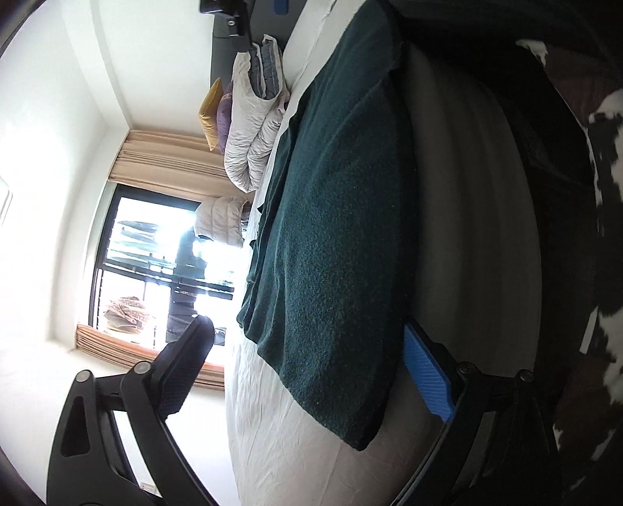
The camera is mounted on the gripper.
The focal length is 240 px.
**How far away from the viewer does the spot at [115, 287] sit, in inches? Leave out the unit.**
103.3

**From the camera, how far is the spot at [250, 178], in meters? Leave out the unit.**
1.676

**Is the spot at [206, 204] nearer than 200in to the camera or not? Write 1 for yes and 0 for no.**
1

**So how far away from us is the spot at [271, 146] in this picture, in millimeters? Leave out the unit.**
1339

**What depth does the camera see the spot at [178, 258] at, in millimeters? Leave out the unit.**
2867

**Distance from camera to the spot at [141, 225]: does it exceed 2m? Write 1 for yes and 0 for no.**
1

